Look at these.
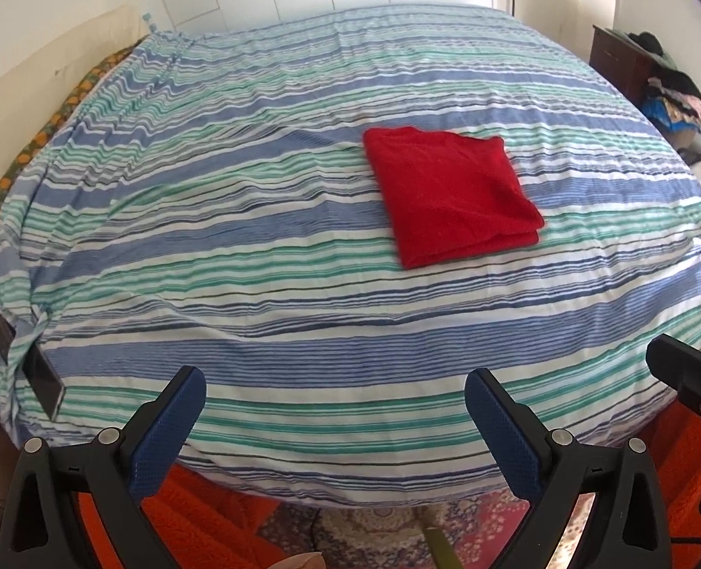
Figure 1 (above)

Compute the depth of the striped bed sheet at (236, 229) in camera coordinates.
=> 413 millimeters.
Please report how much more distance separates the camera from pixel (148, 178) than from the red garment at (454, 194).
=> 135 millimeters.
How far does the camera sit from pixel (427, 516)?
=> 554 millimeters.
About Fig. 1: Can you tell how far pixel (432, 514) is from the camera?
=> 555 millimeters.
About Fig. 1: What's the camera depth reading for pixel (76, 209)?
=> 468 millimeters.
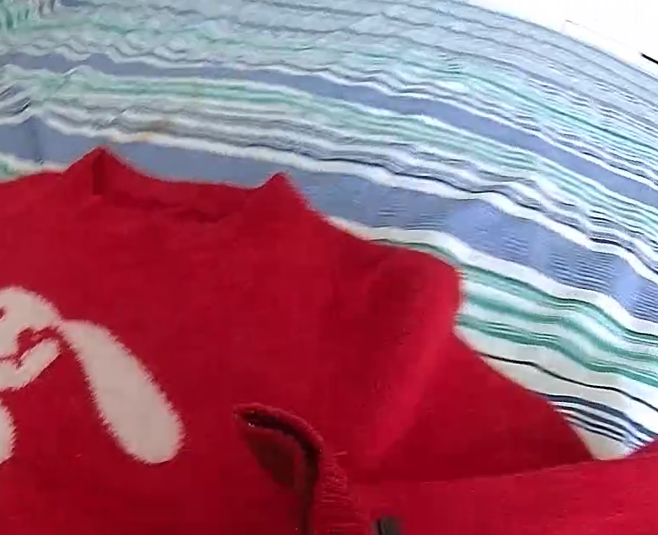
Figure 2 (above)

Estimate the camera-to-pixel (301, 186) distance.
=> 314 millimeters.
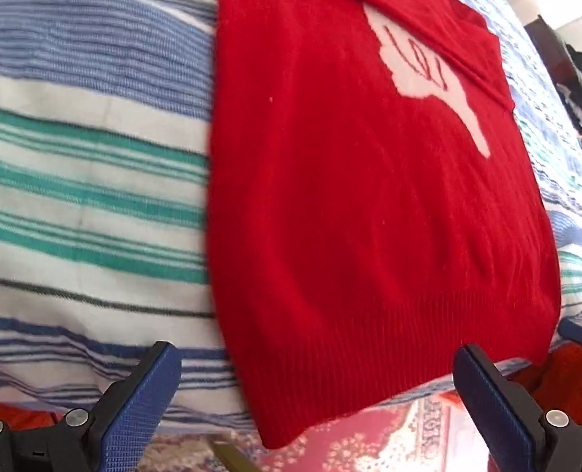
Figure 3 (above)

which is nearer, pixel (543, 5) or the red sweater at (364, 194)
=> The red sweater at (364, 194).
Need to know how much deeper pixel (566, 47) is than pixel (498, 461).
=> 1261 millimeters.
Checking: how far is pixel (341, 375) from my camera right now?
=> 136 millimeters.
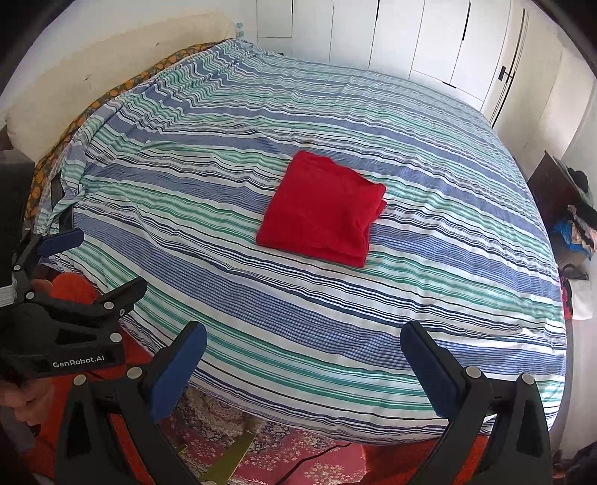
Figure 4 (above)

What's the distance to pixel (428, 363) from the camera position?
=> 79 millimeters.
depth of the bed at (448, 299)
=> 300 millimeters.
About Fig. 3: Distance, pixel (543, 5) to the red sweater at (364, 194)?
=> 3222 millimeters.
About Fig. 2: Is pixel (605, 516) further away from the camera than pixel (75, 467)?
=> No.
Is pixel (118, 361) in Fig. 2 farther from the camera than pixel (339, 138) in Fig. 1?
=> No.
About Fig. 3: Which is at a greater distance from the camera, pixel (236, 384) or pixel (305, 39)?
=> Pixel (305, 39).
